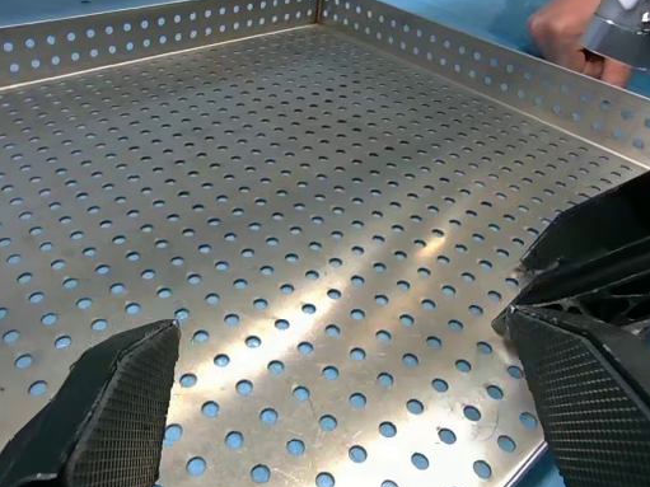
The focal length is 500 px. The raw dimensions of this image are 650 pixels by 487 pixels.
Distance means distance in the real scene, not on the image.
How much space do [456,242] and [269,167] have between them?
119 millimetres

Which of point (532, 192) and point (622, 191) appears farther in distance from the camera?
point (532, 192)

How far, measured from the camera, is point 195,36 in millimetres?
415

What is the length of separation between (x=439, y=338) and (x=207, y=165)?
0.17 meters

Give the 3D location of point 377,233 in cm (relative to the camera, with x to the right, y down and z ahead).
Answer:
(2.8, -0.5, 27.4)

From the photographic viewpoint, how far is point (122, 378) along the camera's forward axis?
0.07 m

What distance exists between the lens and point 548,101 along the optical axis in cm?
38.4

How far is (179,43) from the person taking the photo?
0.41 metres

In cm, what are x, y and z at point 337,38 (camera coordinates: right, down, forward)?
(1.1, -19.0, 47.4)

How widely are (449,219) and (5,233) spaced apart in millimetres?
233

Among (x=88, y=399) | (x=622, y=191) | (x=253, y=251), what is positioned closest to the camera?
(x=88, y=399)

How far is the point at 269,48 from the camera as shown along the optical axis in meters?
0.44

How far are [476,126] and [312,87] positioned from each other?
0.415 feet

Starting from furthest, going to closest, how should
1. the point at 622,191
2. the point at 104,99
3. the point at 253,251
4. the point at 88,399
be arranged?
the point at 104,99 > the point at 253,251 > the point at 622,191 > the point at 88,399

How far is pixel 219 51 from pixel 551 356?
39.8 cm

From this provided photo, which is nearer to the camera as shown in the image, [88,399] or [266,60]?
[88,399]

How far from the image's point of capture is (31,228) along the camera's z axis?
0.24 meters

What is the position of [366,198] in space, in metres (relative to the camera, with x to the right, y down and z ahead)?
(0.024, -0.026, 0.296)

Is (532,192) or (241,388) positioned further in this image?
(532,192)

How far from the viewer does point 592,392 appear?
0.08 meters

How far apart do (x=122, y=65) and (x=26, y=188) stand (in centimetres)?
16.1

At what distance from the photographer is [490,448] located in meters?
0.19

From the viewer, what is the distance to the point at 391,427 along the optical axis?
19.1cm
